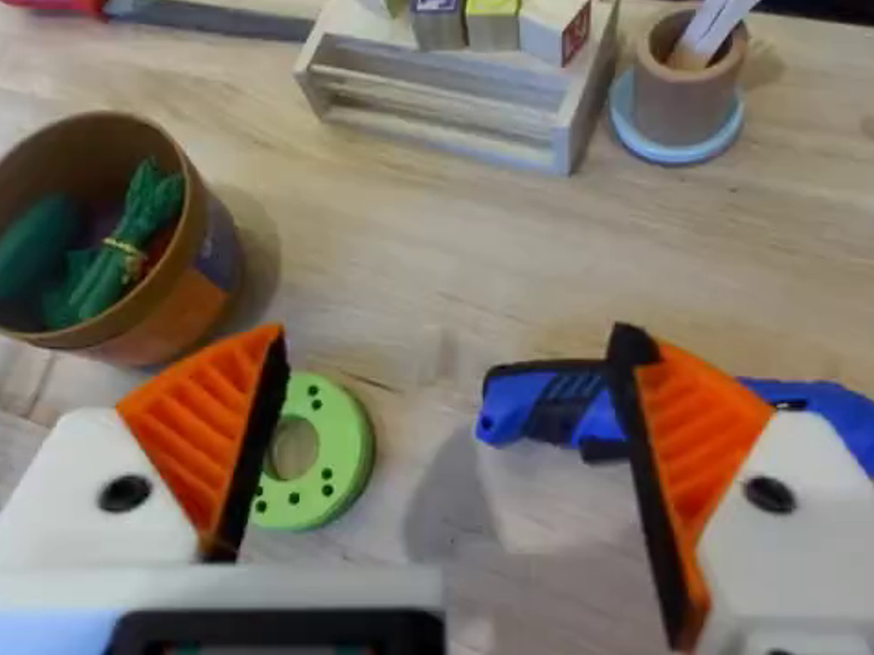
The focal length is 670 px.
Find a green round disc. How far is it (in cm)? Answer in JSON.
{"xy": [300, 501], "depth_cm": 36.5}
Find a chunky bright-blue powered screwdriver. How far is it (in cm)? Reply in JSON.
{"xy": [544, 397], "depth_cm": 34.4}
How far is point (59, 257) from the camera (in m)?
0.39
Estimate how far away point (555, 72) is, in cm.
39.4
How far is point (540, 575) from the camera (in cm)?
34.9
